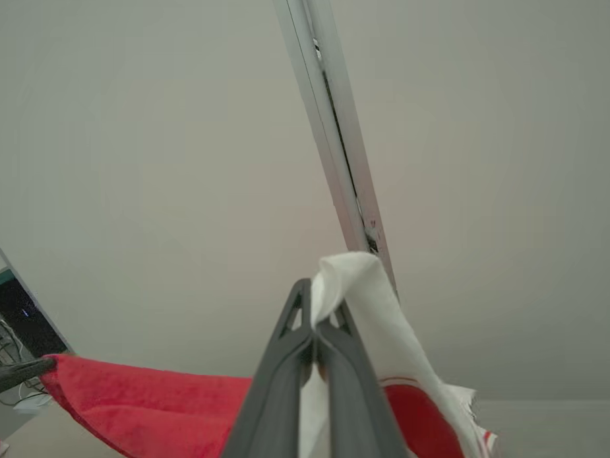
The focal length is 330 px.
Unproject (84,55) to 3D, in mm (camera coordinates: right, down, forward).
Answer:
(-417, -326, 638)

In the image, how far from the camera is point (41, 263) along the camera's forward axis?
2.497 feet

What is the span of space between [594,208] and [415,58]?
0.316 metres

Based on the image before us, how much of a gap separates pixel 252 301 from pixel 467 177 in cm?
48.0

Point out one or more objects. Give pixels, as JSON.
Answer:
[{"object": "white fabric", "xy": [365, 299]}, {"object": "red cloth", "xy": [153, 404]}]

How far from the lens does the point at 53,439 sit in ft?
1.750

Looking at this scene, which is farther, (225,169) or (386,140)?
(225,169)

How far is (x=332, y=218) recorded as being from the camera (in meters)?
0.574

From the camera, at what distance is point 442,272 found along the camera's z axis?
53.9 centimetres

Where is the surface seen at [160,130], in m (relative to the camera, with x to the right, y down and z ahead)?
(-0.273, -0.184, 0.637)

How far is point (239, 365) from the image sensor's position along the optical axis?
792mm

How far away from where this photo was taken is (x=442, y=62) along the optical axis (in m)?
0.446

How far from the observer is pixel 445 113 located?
0.464 m

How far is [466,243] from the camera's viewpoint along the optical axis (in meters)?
0.508

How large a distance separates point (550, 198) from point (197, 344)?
2.643 ft

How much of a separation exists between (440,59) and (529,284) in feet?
1.170

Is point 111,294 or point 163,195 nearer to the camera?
point 163,195
